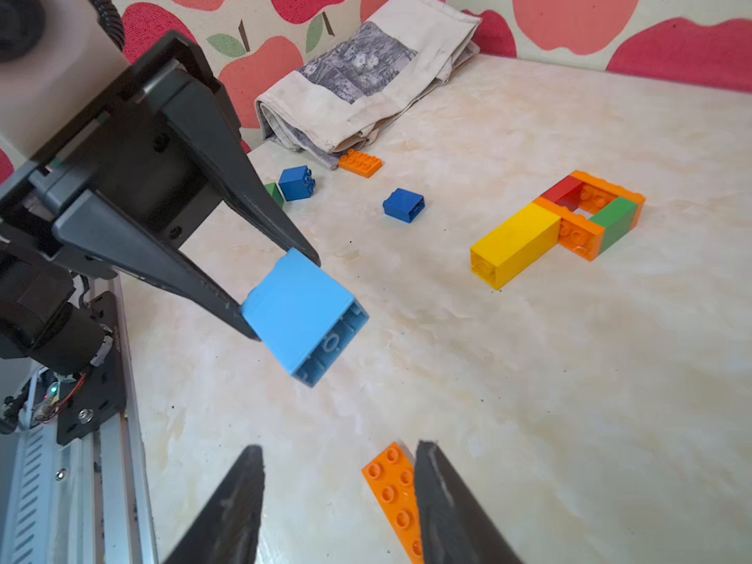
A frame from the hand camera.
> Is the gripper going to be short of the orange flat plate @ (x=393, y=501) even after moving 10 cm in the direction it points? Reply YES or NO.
NO
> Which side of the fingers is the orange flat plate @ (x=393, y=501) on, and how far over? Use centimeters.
3.7 right
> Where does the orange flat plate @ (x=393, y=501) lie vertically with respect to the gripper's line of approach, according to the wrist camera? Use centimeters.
15.0 down
